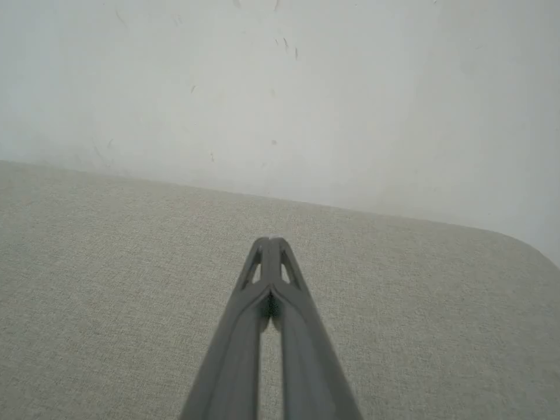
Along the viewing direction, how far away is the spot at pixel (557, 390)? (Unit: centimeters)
I'd estimate 23 centimeters.
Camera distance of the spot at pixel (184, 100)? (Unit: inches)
I'd say 21 inches.
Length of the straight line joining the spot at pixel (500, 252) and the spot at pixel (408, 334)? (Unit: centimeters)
Straight line: 24 centimeters.
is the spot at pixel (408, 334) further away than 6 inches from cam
Yes
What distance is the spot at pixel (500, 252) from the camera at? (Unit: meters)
The spot at pixel (500, 252) sits about 0.39 meters away.
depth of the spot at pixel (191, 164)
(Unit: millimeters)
Its depth is about 600 millimeters.
